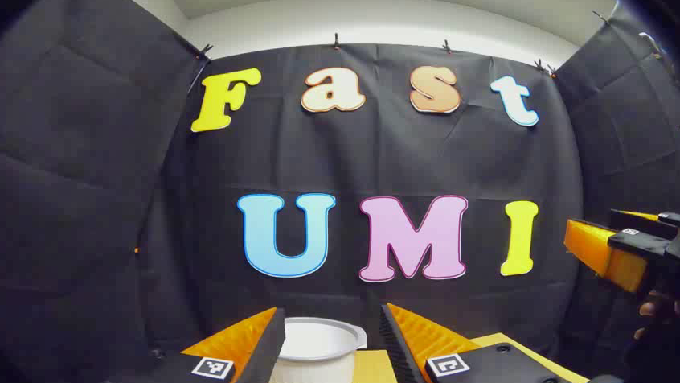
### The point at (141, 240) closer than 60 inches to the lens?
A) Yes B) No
A) Yes

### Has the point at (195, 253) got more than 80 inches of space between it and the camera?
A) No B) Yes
A) No

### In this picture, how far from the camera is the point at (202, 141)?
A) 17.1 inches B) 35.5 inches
B) 35.5 inches

